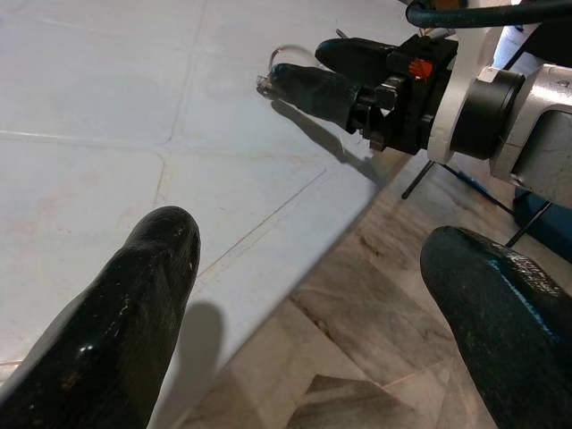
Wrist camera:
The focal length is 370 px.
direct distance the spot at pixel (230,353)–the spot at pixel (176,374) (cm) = 2.0
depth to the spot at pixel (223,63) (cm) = 25.9
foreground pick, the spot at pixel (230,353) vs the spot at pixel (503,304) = spot at pixel (503,304)
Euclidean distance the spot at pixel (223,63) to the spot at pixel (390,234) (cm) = 97.3
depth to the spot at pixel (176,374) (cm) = 12.4
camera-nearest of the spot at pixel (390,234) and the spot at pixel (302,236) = spot at pixel (302,236)
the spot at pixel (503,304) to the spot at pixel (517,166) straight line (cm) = 13.5
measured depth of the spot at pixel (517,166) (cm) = 17.5
